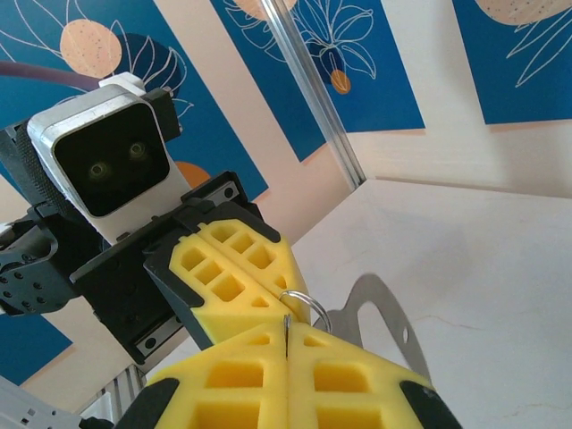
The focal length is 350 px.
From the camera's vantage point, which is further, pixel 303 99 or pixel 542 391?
pixel 303 99

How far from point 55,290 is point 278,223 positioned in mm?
679

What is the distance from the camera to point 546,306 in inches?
16.89

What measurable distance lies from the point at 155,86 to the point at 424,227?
1.971 ft

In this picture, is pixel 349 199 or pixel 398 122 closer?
pixel 398 122

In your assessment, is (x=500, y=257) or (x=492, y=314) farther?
(x=500, y=257)

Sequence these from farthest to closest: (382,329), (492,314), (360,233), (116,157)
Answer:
(360,233), (382,329), (492,314), (116,157)

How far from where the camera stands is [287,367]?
68 mm

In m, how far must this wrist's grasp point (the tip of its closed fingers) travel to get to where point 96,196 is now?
0.10

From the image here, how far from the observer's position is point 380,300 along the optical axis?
0.56 m

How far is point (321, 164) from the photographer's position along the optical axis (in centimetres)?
93.8

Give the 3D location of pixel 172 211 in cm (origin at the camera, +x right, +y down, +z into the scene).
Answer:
(-5.7, -0.2, 17.8)

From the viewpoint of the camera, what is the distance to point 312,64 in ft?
2.76

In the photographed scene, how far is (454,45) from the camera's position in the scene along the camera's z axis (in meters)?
0.55

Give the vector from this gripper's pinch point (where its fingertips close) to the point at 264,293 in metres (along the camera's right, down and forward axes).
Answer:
(-0.009, -0.004, 0.040)

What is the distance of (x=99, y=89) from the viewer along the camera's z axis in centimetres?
14.3

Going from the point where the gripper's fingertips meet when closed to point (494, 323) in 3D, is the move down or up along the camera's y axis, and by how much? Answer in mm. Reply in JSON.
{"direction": "down", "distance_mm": 105}

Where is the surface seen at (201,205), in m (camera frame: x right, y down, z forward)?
(-0.041, -0.005, 0.174)

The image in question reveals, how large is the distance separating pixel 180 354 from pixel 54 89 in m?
0.56

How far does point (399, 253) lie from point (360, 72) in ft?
1.28

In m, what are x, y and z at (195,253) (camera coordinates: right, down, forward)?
(-0.039, 0.017, 0.153)

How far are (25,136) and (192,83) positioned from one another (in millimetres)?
601

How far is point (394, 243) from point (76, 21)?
0.71 m

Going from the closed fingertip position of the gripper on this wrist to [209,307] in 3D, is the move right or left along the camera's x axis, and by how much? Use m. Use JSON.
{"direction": "left", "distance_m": 0.029}

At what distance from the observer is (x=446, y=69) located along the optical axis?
58.9 centimetres

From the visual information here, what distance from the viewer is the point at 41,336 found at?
0.67 m

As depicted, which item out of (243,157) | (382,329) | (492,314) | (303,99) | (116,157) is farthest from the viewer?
(303,99)
